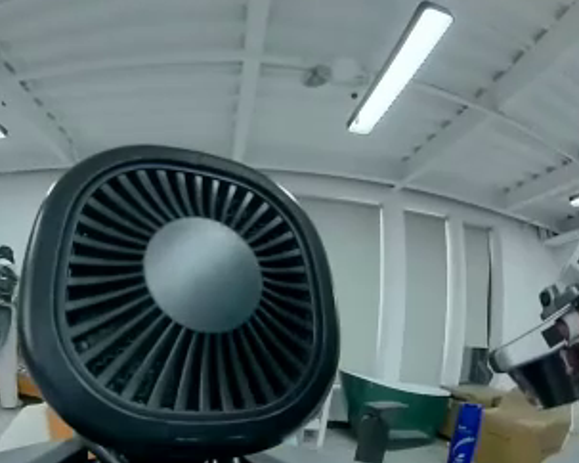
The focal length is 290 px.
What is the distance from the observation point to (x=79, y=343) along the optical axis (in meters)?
0.048

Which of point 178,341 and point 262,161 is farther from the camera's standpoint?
point 262,161

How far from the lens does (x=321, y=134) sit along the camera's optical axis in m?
3.202

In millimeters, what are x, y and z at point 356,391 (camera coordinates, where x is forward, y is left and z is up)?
(2658, -731, -1457)

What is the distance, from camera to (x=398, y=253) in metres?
3.864

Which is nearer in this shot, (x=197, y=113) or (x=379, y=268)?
(x=197, y=113)

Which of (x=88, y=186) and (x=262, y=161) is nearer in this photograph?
(x=88, y=186)

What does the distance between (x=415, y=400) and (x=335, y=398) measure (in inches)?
31.60

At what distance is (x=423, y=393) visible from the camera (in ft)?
8.606

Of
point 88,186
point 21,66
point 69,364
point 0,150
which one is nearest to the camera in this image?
point 69,364

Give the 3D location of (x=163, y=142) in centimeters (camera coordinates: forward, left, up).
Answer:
(304.2, 131.6, 104.9)

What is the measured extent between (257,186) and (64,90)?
2.938m

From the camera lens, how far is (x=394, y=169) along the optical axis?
3813 mm

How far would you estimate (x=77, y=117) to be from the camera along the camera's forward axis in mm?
2353

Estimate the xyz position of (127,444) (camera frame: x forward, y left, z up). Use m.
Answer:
(0.044, 0.031, -0.046)

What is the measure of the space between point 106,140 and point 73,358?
3.550m

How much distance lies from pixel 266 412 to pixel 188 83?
2667 mm

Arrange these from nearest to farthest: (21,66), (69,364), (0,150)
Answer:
(69,364) → (21,66) → (0,150)

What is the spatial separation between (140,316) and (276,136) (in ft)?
10.762

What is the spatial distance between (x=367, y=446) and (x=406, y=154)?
138.05 inches

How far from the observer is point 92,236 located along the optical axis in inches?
2.45

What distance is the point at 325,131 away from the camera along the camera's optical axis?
314.0 centimetres

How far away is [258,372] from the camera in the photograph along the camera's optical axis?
0.229ft
